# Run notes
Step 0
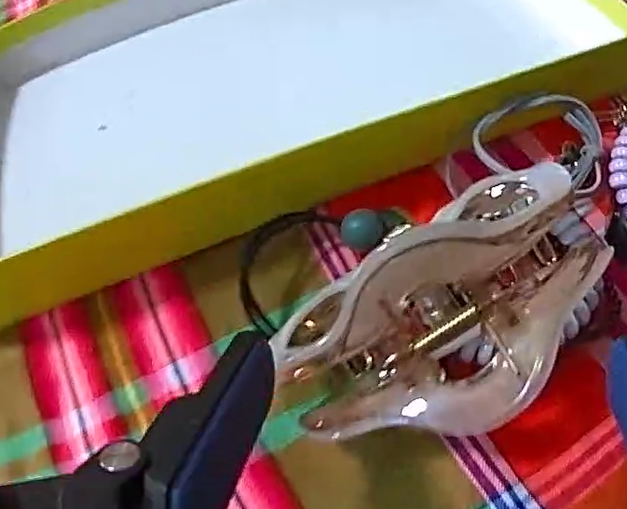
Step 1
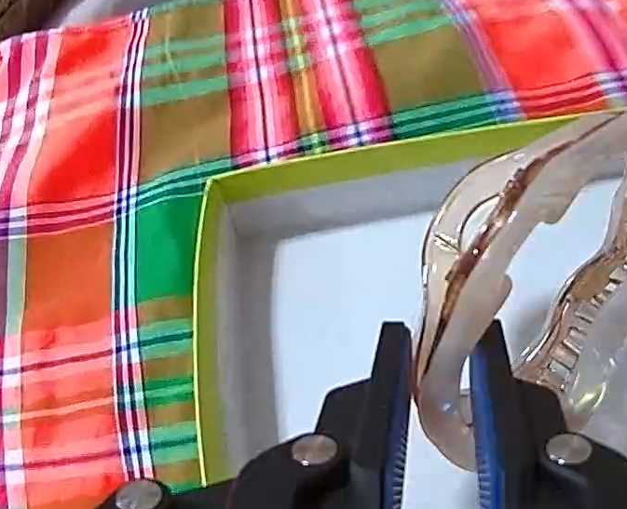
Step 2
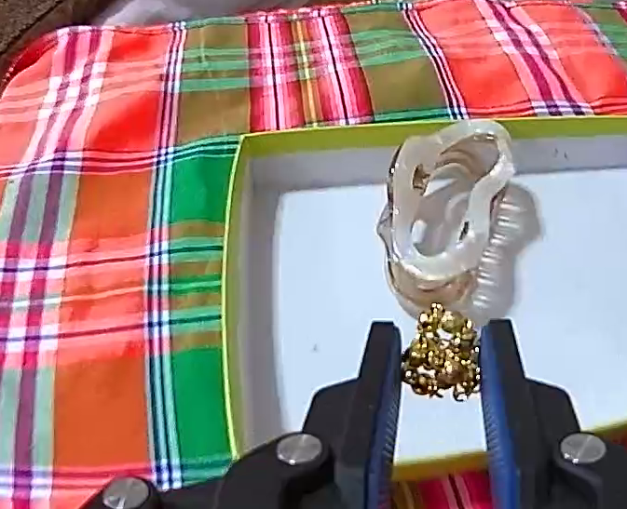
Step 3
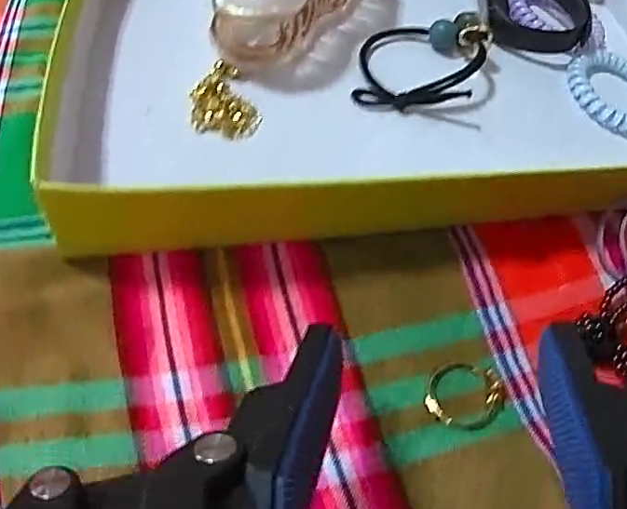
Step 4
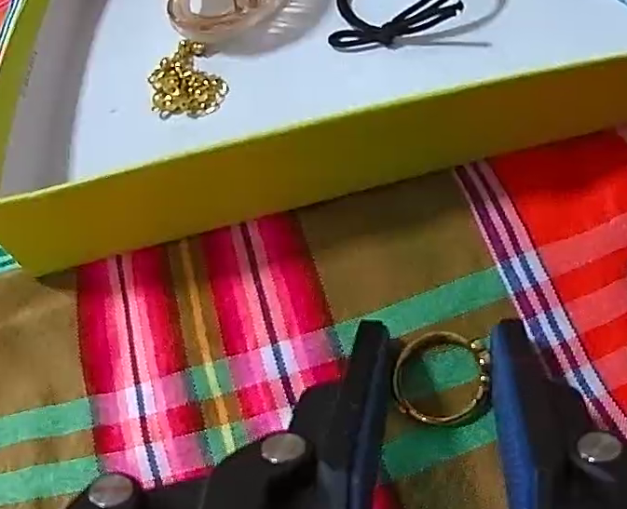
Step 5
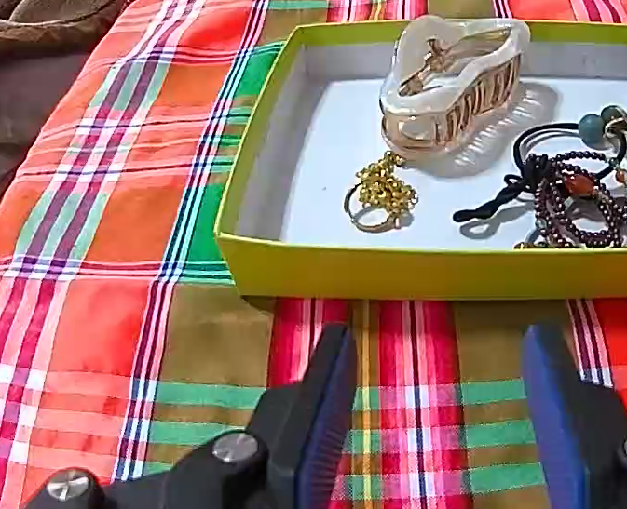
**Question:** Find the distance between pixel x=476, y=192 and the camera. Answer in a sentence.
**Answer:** The range from the camera to pixel x=476, y=192 is 0.235 m.

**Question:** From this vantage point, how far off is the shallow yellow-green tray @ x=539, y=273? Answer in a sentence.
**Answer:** Measured from the camera, the shallow yellow-green tray @ x=539, y=273 is 0.182 m away.

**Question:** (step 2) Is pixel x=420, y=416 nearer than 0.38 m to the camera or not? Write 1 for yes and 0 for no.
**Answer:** 1

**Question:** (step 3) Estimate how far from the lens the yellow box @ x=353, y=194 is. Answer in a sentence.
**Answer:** Along the camera's viewing axis, the yellow box @ x=353, y=194 is 0.155 m out.

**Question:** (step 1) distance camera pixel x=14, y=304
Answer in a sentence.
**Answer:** Pixel x=14, y=304 has a depth from the camera of 0.207 m.

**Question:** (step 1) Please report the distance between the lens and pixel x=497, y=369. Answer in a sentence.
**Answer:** Measured from the camera, pixel x=497, y=369 is 0.098 m away.

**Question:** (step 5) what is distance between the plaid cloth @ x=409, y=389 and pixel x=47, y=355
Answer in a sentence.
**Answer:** The actual distance between the plaid cloth @ x=409, y=389 and pixel x=47, y=355 is close to 0.146 m.

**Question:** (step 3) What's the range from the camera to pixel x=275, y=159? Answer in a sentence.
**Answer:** The range from the camera to pixel x=275, y=159 is 0.190 m.

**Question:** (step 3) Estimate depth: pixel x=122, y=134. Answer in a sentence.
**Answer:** From where the picture was taken, pixel x=122, y=134 is about 0.188 m away.

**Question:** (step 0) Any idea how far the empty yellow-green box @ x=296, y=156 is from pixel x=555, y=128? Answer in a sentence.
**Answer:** In the real scene, the empty yellow-green box @ x=296, y=156 and pixel x=555, y=128 are separated by 0.106 m, point to point.

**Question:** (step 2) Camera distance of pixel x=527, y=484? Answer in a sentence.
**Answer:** Relative to the camera, pixel x=527, y=484 sits at a depth of 0.070 m.

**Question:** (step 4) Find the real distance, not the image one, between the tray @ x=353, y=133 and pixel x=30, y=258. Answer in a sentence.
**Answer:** The 3D distance between the tray @ x=353, y=133 and pixel x=30, y=258 comes to 0.096 m.

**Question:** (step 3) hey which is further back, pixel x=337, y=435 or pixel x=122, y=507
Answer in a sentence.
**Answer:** When pixel x=337, y=435 and pixel x=122, y=507 are compared by camera distance, the farther is pixel x=337, y=435.

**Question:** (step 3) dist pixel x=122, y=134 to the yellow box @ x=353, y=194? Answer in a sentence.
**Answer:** A straight line from pixel x=122, y=134 to the yellow box @ x=353, y=194 would be 0.088 m long.

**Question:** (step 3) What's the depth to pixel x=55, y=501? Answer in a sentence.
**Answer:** The image puts pixel x=55, y=501 at a depth of 0.074 m.

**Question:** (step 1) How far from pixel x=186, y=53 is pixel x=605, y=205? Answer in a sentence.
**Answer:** Measured in 3D, the distance from pixel x=605, y=205 to pixel x=186, y=53 is 0.202 m.

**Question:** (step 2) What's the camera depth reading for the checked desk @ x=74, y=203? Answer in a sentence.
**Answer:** The depth of the checked desk @ x=74, y=203 is 0.273 m.

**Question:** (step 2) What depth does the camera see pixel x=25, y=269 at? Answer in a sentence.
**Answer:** The scene depth at pixel x=25, y=269 is 0.249 m.

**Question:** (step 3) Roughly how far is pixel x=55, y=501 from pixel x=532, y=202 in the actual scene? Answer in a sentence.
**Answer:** The vector from pixel x=55, y=501 to pixel x=532, y=202 has a length of 0.163 m.

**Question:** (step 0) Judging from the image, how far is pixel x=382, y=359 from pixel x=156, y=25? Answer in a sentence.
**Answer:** The real-world distance between pixel x=382, y=359 and pixel x=156, y=25 is approximately 0.221 m.

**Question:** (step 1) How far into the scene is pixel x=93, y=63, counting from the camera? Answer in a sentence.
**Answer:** From where the picture was taken, pixel x=93, y=63 is about 0.272 m away.

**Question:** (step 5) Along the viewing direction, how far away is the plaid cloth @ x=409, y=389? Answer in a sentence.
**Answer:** The plaid cloth @ x=409, y=389 lies at roughly 0.190 m from the camera.

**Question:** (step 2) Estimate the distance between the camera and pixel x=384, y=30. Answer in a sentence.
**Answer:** The camera sees pixel x=384, y=30 at a depth of 0.351 m.

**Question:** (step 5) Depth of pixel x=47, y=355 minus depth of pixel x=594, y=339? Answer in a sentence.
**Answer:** How much farther pixel x=47, y=355 is than pixel x=594, y=339 from the camera: 0.034 m.

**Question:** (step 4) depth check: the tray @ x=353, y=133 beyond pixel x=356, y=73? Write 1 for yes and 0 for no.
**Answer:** 0

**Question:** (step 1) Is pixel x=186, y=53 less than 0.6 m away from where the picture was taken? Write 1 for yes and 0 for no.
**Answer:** 1

